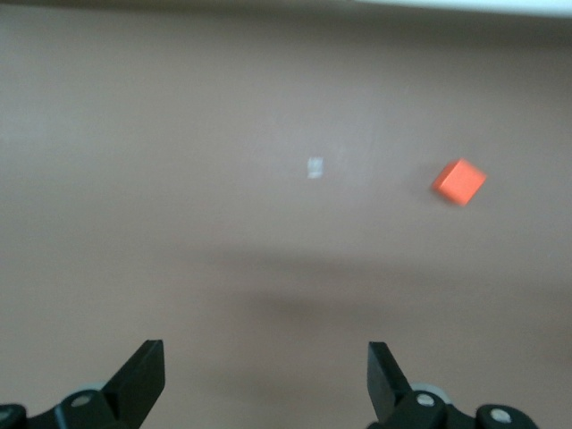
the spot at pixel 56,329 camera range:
676 mm
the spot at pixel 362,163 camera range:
584 mm
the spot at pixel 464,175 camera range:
525 mm
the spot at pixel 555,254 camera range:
562 mm
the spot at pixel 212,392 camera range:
650 mm
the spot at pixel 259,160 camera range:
603 mm
